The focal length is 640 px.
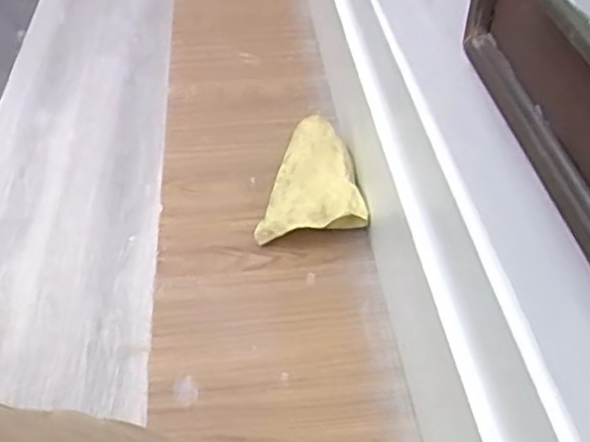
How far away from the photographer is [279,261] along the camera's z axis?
0.880 metres

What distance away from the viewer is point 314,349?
2.541 feet

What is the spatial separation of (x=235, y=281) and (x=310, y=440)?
0.244 m

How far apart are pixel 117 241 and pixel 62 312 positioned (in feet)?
0.482

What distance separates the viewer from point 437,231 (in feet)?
2.066

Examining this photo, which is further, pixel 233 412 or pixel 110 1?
pixel 110 1

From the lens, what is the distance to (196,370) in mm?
758

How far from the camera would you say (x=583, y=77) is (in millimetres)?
336

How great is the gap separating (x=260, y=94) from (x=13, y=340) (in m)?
0.595

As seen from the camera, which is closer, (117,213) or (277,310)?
(277,310)

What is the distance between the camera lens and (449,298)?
612mm

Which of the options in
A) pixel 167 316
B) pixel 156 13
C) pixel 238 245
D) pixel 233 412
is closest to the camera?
pixel 233 412

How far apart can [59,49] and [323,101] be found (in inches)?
21.12

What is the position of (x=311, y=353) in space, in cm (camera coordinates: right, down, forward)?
(2.0, 15.8, 77.1)

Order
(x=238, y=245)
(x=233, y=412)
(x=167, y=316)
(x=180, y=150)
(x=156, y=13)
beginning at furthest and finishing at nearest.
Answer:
(x=156, y=13)
(x=180, y=150)
(x=238, y=245)
(x=167, y=316)
(x=233, y=412)

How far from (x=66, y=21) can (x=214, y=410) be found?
940mm

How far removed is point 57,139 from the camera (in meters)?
1.064

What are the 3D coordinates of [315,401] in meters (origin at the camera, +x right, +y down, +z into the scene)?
(0.023, 0.204, 0.727)

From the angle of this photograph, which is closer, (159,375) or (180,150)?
(159,375)

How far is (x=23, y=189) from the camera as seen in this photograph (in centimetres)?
90.4

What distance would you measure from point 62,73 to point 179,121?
244 millimetres

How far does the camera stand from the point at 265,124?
3.548ft

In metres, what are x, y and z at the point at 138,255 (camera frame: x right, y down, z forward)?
(-0.218, 0.048, 0.899)
